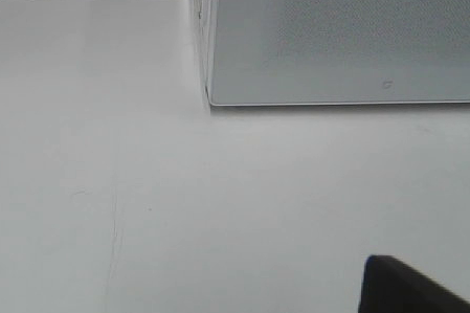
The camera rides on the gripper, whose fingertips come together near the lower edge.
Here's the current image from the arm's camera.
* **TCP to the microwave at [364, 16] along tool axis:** 14 inches
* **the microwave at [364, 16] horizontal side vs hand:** Right
